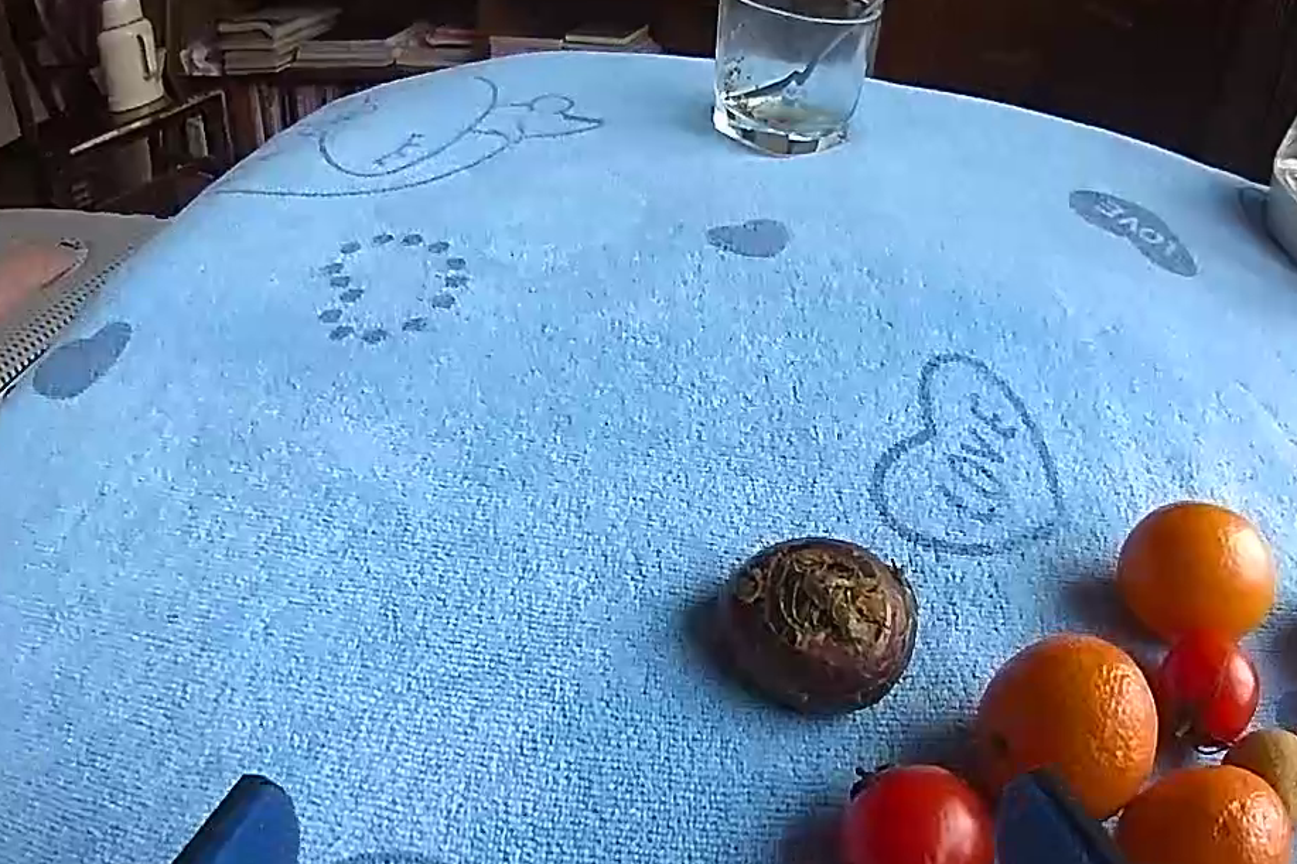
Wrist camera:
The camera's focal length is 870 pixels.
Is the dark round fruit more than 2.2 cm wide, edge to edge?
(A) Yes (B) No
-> A
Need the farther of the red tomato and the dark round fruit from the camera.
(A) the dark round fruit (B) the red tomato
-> A
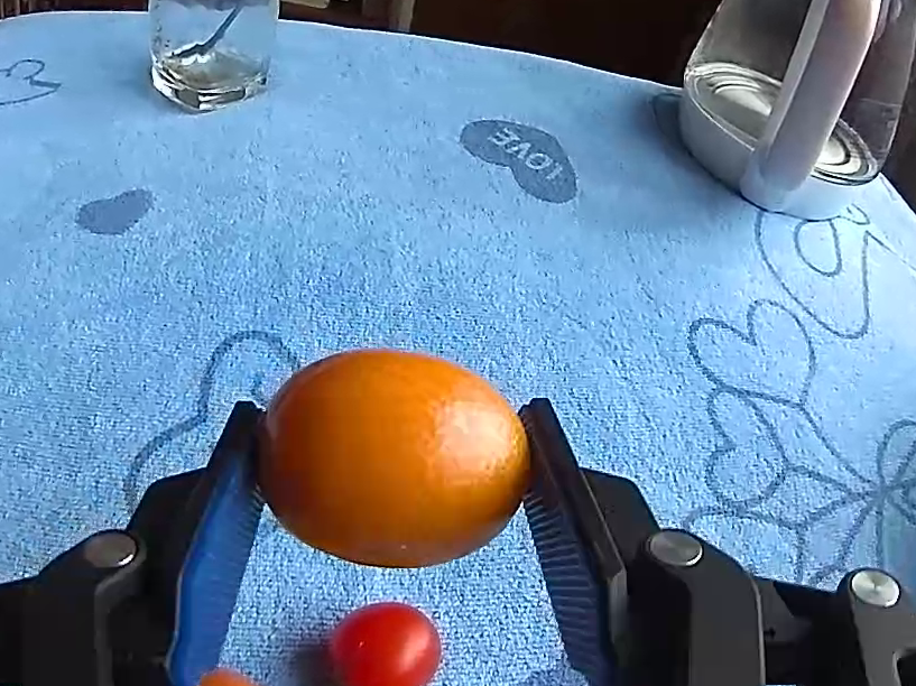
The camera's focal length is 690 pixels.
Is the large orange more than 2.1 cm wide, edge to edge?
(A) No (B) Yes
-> B
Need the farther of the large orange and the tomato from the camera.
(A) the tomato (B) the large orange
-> A
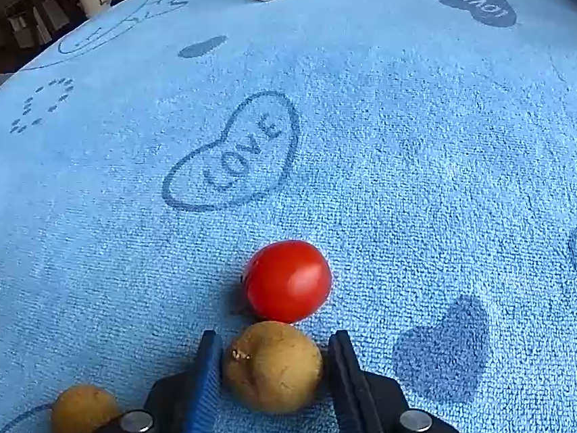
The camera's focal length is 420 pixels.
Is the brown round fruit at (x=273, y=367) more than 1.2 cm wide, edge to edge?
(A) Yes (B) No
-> A
